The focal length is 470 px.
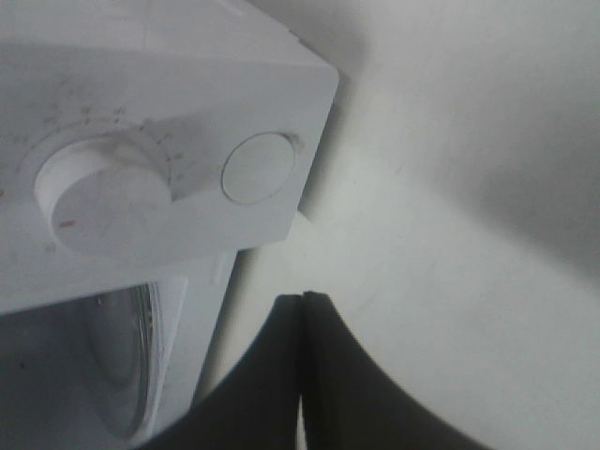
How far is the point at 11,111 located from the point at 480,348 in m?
0.155

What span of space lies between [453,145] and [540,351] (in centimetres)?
6.8

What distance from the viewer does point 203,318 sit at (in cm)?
23.7

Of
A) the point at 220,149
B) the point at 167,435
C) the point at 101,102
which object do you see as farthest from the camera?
the point at 220,149

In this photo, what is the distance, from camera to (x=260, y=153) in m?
0.176

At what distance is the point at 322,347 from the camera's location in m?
0.089

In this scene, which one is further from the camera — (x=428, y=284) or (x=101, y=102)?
(x=428, y=284)

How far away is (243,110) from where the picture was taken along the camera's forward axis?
0.529 ft

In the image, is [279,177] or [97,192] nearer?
[97,192]

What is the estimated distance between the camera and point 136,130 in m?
0.144

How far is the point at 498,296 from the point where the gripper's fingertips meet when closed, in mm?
68

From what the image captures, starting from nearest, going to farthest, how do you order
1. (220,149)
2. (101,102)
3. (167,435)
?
(167,435), (101,102), (220,149)

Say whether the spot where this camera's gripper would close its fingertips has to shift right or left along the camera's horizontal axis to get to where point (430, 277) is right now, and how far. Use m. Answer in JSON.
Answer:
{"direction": "right", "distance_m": 0.047}

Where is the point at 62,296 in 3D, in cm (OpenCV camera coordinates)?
(-8.5, 3.2, 16.9)

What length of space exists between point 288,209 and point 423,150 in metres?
0.066

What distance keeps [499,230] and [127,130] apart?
0.387 feet

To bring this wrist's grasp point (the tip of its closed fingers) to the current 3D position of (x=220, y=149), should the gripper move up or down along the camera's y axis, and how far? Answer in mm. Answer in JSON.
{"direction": "up", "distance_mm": 51}

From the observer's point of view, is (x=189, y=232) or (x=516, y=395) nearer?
(x=516, y=395)

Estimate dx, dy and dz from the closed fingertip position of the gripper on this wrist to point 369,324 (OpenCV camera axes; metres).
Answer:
(0.029, 0.019, 0.077)

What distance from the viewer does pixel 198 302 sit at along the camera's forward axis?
0.736ft

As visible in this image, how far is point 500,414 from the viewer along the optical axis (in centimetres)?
15.1

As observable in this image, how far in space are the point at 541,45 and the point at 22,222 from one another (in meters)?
0.158

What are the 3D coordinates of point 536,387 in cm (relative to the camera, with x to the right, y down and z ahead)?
(7.0, 5.4, 14.0)

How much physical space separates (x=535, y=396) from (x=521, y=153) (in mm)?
72

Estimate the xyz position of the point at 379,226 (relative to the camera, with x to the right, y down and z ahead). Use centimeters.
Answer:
(3.2, 0.8, 18.9)

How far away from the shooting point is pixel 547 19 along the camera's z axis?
13.0 centimetres

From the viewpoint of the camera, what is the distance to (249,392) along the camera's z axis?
0.242 ft
